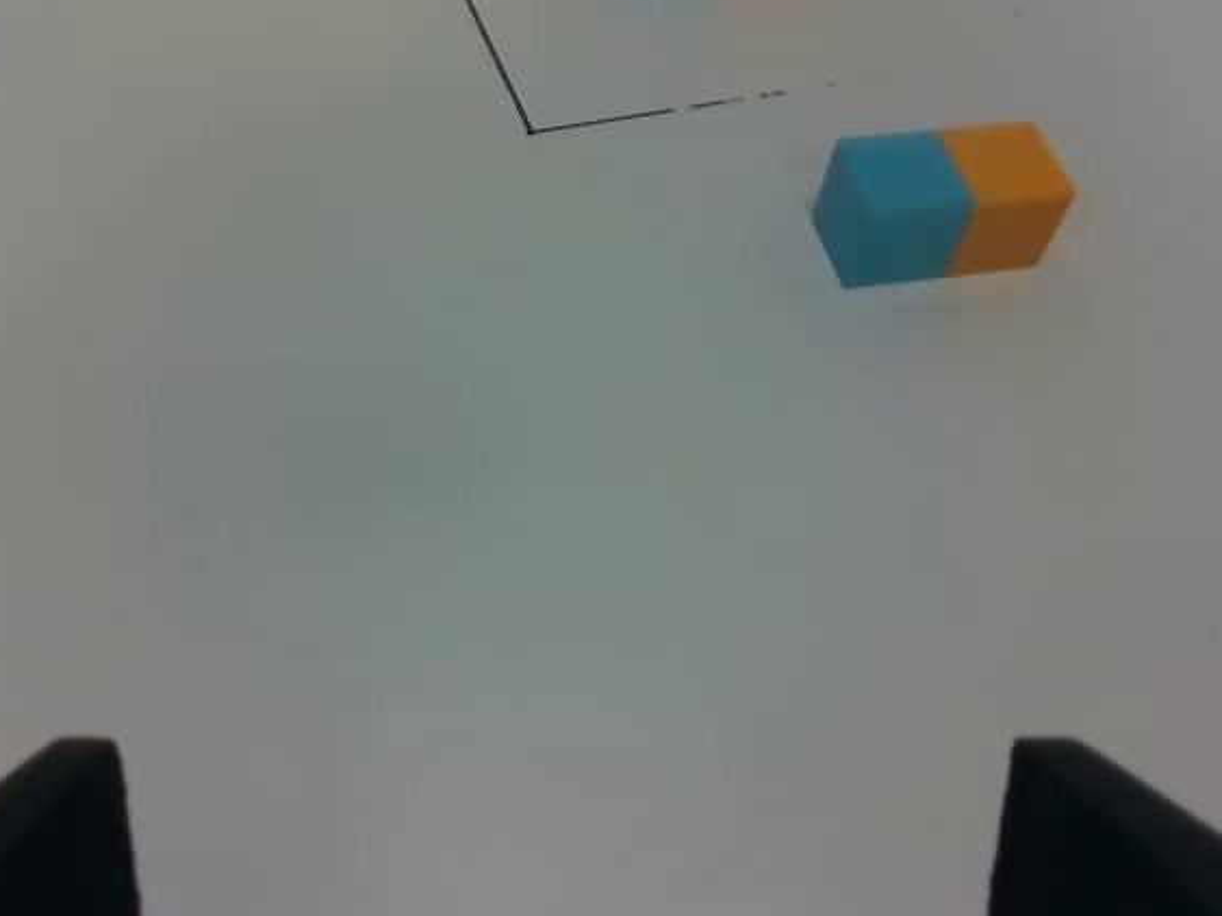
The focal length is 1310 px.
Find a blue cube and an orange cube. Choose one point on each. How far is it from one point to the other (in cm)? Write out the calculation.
Blue cube: at (897, 202), depth ≈ 44.0 cm
Orange cube: at (1021, 189), depth ≈ 44.5 cm
Gap in the image plane ≈ 4.3 cm
Depth gap = 44.5 − 44.0 = 0.5 cm
Distance = √(gap in the image plane² + depth gap²) = √(4.3² + 0.5²) = 4.3 cm
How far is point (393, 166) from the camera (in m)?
0.49
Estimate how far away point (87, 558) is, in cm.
37.3
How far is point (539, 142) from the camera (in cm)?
50.2
